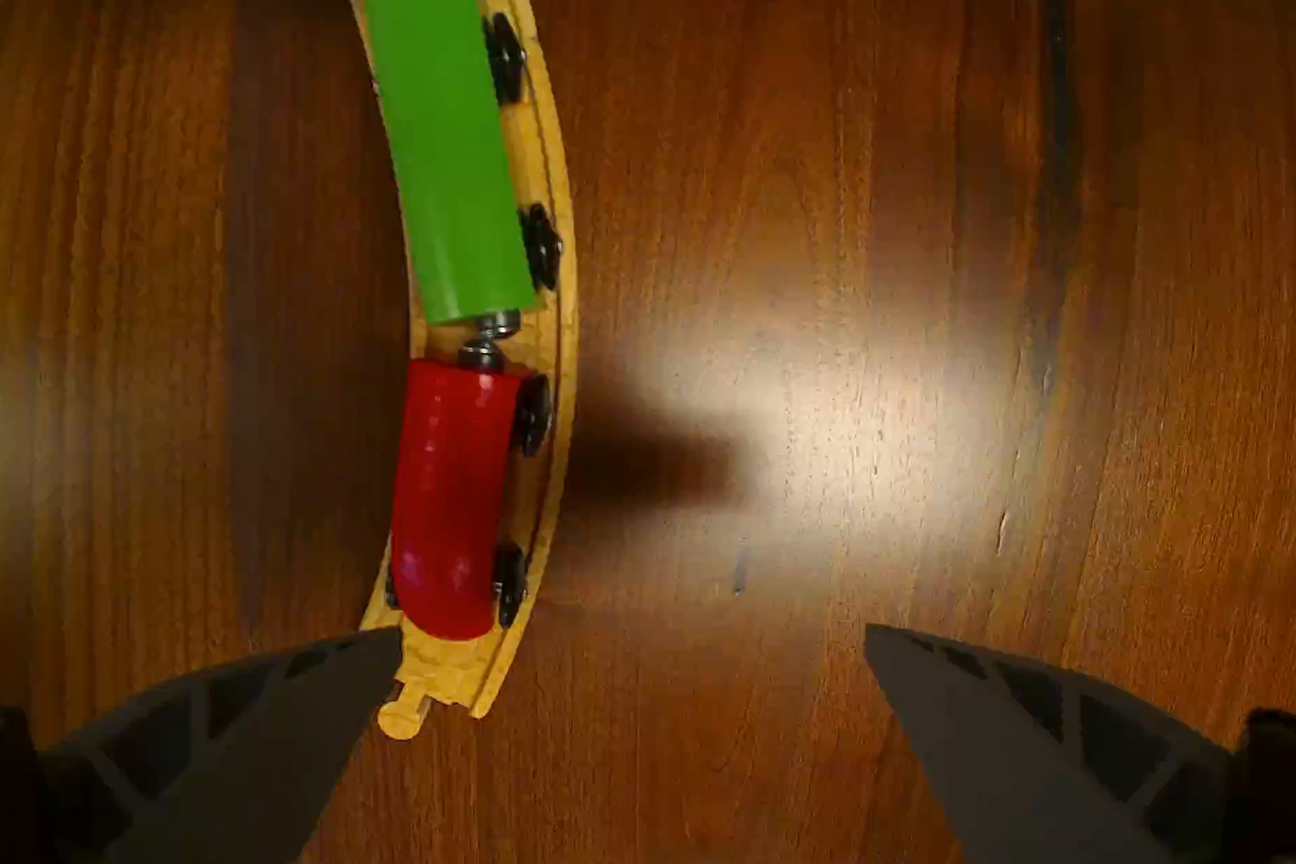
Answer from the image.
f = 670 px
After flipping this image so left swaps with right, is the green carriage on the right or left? Right
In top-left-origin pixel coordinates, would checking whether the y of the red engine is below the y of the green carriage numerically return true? No
